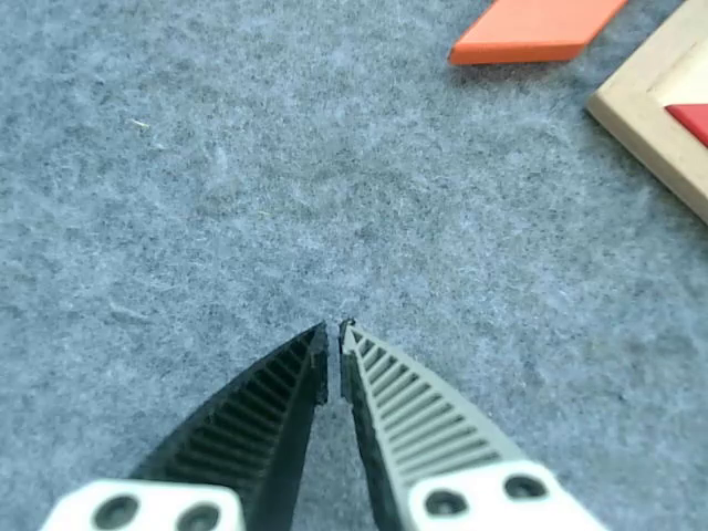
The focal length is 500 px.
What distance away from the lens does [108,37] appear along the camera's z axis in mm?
143

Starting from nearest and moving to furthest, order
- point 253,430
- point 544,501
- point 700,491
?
point 544,501, point 253,430, point 700,491

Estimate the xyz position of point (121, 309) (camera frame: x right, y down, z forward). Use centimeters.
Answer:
(-6.4, 1.2, 13.7)

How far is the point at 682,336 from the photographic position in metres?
0.13

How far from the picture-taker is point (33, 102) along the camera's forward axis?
14.2 cm

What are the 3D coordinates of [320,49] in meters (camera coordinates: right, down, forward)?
(-0.009, -0.060, 0.140)

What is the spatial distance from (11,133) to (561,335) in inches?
6.38

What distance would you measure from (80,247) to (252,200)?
5.0 cm

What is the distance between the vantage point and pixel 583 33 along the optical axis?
127 mm

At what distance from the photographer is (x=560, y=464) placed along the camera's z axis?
0.425 ft

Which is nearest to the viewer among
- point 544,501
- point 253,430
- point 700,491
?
point 544,501

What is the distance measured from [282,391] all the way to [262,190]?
0.190 feet

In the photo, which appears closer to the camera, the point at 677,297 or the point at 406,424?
the point at 406,424

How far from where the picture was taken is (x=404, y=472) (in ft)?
0.26

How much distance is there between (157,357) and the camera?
5.35 inches

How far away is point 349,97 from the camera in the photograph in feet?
0.46

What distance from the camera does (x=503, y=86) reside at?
0.450 ft

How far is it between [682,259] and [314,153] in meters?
0.10

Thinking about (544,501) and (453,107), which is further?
(453,107)

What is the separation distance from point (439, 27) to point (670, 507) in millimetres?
141

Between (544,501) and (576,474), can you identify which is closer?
(544,501)

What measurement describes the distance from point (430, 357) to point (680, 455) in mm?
68

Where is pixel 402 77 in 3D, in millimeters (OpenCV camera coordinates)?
(13, -52, 138)
